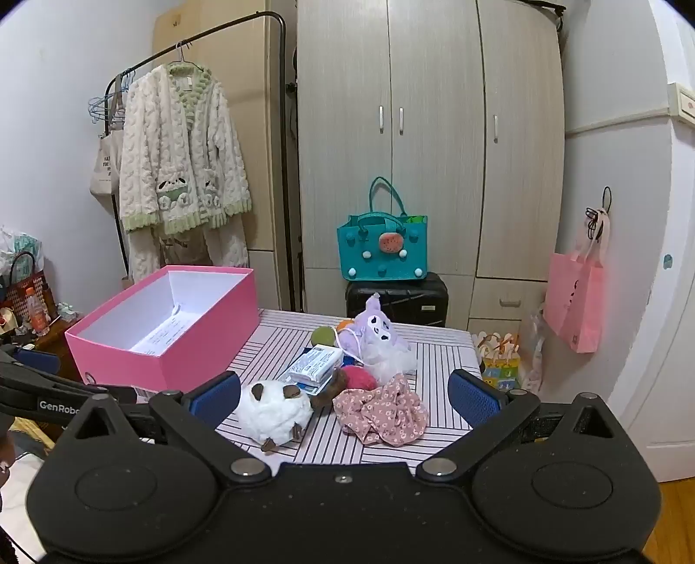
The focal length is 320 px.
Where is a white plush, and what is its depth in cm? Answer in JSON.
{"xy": [266, 418], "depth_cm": 30.6}
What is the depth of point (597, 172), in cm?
73.5
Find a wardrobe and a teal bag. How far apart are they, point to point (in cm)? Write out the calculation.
Wardrobe: pixel (438, 96), depth: about 93.1 cm
Teal bag: pixel (380, 245), depth: about 99.8 cm
Difference across the image: about 57.9 cm
Depth difference = 99.8 - 93.1 = 6.7 cm
Distance = sqrt(difference across the image^2 + depth difference^2) = sqrt(57.9^2 + 6.7^2) = 58.3 cm
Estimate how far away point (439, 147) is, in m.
1.010
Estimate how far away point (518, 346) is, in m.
1.180
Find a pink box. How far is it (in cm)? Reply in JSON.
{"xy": [129, 332], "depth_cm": 47.4}
